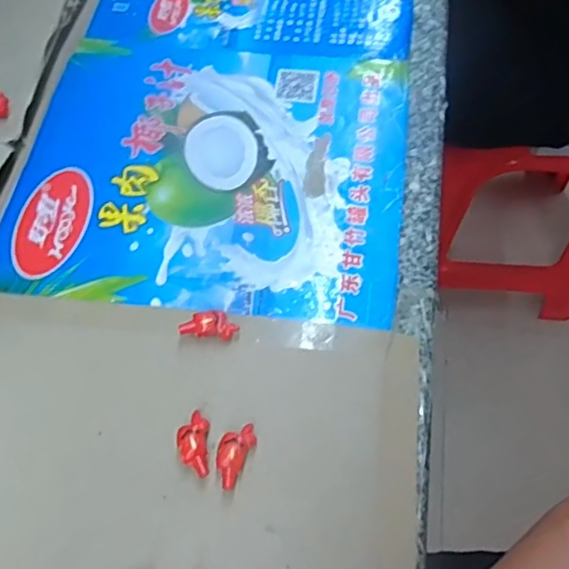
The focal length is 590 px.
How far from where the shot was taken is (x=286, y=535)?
342 mm

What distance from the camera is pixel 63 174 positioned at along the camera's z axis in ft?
1.53

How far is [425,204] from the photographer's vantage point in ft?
1.48

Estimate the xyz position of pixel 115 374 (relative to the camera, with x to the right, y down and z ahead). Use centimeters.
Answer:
(-11.0, 5.9, 38.7)

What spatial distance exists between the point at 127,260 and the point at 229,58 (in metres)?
0.21

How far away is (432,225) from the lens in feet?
1.45

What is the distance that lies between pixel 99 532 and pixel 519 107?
2.257 feet

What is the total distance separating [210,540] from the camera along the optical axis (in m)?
0.34

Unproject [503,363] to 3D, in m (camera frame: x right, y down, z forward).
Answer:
(0.428, 0.155, 1.162)

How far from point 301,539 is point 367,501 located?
1.76 inches

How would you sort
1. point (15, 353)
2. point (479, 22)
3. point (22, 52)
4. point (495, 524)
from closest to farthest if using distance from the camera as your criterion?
1. point (15, 353)
2. point (22, 52)
3. point (479, 22)
4. point (495, 524)

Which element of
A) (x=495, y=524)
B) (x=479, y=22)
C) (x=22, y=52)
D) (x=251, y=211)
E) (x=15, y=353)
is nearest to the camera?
(x=15, y=353)

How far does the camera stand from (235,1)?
551 mm

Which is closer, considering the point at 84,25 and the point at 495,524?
the point at 84,25

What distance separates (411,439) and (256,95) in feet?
0.99

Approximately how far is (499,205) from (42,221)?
42.96 inches

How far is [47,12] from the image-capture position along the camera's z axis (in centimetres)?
51.7

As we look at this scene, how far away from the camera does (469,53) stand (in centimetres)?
73.5

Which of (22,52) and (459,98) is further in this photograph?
(459,98)

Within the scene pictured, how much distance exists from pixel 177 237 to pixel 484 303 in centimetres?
87.4

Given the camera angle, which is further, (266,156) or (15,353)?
(266,156)

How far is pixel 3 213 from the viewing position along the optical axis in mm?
454

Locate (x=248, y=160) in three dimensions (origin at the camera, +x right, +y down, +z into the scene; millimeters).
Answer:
(-28, -96, 463)
